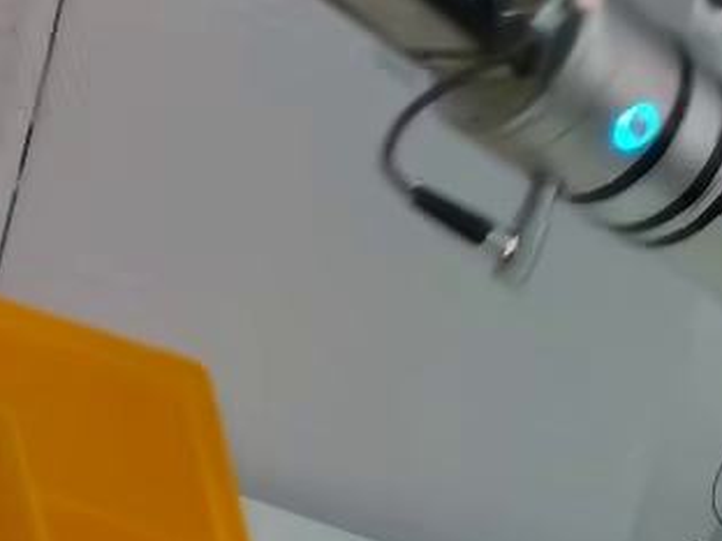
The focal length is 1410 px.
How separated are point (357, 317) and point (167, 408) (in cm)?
32.2

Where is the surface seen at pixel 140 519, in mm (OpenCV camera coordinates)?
(-75, 85, 482)

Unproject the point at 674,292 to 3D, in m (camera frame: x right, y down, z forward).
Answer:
(0.170, 0.012, 0.759)

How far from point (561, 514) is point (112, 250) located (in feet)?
0.98

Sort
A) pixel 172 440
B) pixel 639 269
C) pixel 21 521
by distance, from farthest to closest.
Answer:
1. pixel 639 269
2. pixel 172 440
3. pixel 21 521

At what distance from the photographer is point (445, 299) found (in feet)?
2.57

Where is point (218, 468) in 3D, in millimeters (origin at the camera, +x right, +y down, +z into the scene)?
(-49, 68, 481)

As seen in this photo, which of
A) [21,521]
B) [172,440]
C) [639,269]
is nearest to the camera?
[21,521]

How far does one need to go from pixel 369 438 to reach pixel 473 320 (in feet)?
0.30

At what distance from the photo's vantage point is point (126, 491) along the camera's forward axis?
48.3 centimetres

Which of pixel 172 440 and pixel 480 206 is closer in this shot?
pixel 172 440

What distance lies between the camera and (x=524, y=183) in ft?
2.52

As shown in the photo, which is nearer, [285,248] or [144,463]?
[144,463]

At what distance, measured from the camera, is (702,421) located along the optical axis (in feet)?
7.44

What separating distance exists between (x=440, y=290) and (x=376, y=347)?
5.0 cm

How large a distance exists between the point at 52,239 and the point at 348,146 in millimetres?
183

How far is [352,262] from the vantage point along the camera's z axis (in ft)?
2.60

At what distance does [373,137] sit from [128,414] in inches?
13.35

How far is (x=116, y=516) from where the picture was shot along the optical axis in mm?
484

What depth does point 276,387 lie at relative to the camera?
807 mm

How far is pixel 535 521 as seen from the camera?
2.563 ft

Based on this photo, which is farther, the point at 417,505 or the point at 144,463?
the point at 417,505

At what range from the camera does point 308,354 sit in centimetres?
80.1
